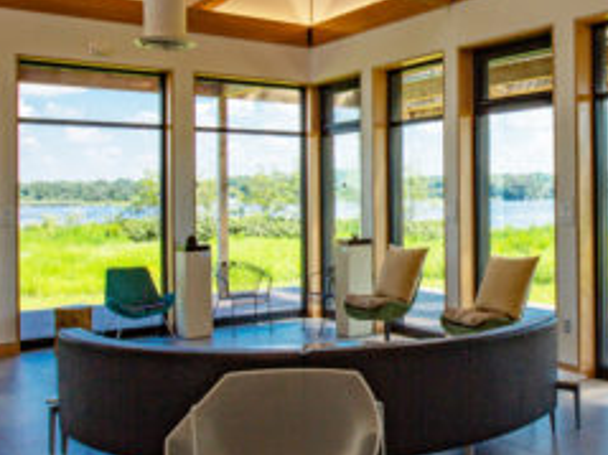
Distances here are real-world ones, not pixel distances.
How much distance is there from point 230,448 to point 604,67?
13.6ft

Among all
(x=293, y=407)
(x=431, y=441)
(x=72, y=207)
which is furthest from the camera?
(x=72, y=207)

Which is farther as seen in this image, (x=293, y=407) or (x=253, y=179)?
(x=253, y=179)

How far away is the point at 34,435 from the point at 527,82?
4.41m

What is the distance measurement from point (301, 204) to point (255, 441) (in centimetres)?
647

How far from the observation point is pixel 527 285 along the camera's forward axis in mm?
5525

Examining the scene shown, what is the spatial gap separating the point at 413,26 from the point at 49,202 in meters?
3.90

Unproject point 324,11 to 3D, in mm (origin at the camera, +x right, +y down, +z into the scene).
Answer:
(256, -2442, 8995)

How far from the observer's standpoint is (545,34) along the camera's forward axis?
20.4 feet

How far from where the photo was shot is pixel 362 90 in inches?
335

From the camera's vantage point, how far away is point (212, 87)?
9.04m

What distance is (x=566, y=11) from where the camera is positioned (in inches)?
228

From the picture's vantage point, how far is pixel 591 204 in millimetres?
5838

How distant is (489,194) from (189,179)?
10.9 feet

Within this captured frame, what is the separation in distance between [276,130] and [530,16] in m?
3.93

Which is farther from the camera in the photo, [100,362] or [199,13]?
[199,13]

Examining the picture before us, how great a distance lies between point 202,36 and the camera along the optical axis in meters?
8.72

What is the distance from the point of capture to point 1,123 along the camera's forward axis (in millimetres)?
7970

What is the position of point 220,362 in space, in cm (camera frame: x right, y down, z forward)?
(-35, 61, 384)

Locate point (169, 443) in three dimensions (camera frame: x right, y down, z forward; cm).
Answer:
(-48, 81, 322)

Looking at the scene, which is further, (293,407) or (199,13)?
(199,13)

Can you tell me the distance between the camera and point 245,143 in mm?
9222

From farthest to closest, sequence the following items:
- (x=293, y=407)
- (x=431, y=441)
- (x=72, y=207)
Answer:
(x=72, y=207), (x=431, y=441), (x=293, y=407)
